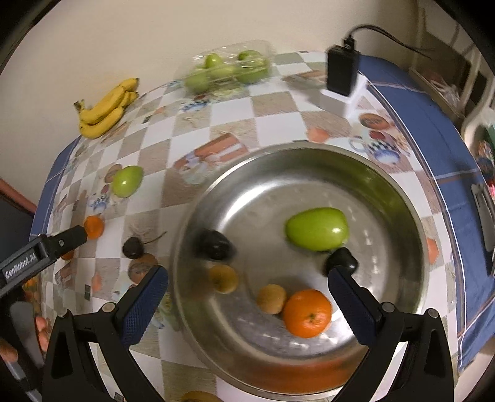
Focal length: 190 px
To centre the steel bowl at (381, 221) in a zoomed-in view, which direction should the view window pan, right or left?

right

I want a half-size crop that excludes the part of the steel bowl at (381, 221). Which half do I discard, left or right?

right

